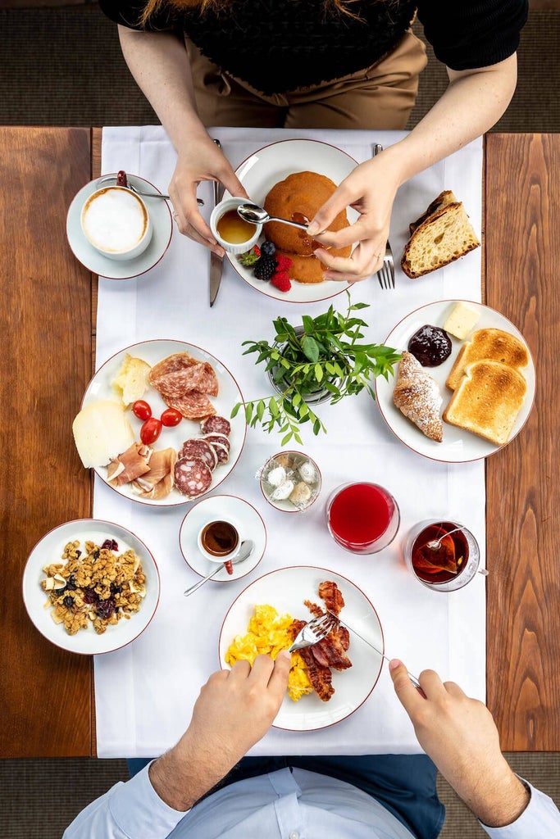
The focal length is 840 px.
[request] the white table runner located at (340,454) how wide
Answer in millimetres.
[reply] around 550 mm
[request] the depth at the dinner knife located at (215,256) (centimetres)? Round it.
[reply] around 121 cm
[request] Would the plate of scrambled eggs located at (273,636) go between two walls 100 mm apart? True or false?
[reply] false
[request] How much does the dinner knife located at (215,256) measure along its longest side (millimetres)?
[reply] around 237 mm
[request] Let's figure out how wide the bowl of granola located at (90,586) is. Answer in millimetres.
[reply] around 190 mm
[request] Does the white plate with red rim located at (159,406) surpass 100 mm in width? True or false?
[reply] true
